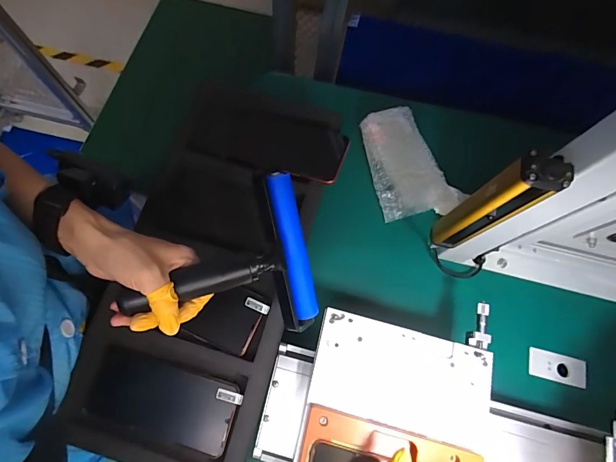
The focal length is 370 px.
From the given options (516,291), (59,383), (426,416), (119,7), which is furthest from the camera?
(119,7)

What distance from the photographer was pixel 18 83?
1.11 m

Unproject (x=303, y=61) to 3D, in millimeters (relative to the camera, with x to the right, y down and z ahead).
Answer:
(-13, -377, 812)

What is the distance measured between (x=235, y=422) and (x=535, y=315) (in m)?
0.45

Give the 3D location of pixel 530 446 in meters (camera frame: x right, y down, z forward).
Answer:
(0.250, 0.243, 0.453)

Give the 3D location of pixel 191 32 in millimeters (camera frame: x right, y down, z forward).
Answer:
(-326, -553, 987)

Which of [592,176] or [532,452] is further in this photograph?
[532,452]

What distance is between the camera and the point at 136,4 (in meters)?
1.42

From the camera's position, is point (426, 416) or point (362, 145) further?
point (362, 145)

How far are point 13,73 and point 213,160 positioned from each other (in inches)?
42.61

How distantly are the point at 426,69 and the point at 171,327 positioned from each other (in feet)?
2.25

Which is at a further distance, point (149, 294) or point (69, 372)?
point (69, 372)

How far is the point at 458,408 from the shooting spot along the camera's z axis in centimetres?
43.5

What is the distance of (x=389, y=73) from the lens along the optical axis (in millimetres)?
764

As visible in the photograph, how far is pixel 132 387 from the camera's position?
0.46 meters

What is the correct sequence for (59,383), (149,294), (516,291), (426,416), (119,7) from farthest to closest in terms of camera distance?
(119,7), (516,291), (426,416), (59,383), (149,294)

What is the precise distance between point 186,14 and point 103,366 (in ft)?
2.94

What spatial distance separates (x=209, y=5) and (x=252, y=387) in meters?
0.92

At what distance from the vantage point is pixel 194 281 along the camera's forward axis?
32.4 centimetres

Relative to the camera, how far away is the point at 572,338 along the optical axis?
0.57 metres

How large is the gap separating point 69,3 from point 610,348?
6.541ft

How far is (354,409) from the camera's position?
16.62 inches

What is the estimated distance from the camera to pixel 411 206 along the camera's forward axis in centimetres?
60.1
